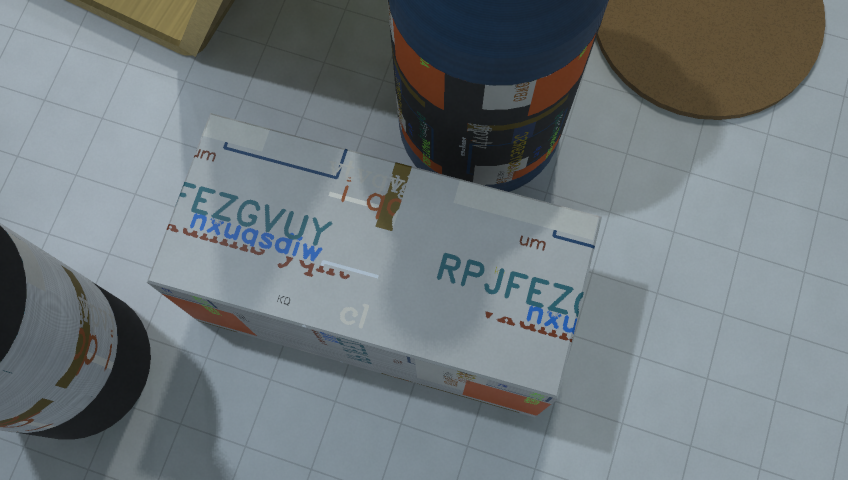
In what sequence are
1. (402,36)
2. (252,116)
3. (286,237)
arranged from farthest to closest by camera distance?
(252,116), (286,237), (402,36)

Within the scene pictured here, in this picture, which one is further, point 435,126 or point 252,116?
point 252,116

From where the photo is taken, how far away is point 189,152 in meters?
0.39

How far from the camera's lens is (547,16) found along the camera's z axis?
253 millimetres

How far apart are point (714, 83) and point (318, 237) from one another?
7.55 inches

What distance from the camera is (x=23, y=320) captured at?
250mm

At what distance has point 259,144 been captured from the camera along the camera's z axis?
31.1cm

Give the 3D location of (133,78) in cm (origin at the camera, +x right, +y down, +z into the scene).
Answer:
(-12.6, -7.0, 39.5)

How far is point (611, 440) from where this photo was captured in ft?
1.15

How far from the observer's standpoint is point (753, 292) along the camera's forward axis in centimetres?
36.6

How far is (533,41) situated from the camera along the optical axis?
257mm

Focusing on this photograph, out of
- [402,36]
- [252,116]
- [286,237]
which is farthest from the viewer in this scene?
[252,116]

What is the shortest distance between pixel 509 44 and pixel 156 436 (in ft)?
0.68

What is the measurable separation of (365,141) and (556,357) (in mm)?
141

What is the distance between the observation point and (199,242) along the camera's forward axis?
0.989 feet

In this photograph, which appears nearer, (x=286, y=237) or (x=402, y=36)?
(x=402, y=36)

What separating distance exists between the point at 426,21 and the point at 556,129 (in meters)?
0.10

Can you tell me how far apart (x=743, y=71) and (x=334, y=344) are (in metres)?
0.21

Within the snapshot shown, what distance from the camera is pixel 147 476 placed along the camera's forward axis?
13.74 inches

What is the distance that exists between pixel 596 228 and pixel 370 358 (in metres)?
0.09

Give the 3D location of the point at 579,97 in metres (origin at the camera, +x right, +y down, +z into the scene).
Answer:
(0.067, -0.061, 0.390)

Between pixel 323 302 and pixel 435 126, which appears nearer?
pixel 323 302

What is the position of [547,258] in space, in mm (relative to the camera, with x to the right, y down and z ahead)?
(41, 6, 299)
